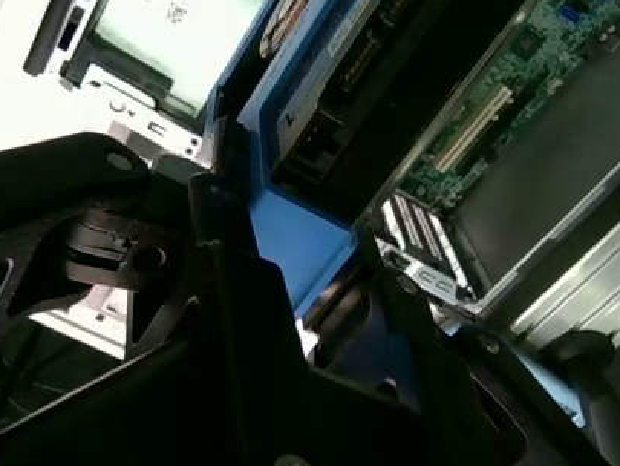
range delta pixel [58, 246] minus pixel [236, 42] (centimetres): -24.4
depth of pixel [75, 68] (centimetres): 33.2
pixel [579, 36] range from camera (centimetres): 49.5
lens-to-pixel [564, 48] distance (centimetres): 49.8
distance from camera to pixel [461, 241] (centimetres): 52.8
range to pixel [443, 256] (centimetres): 48.0
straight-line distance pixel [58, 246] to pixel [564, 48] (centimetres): 49.0
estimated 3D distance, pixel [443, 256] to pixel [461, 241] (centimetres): 5.6
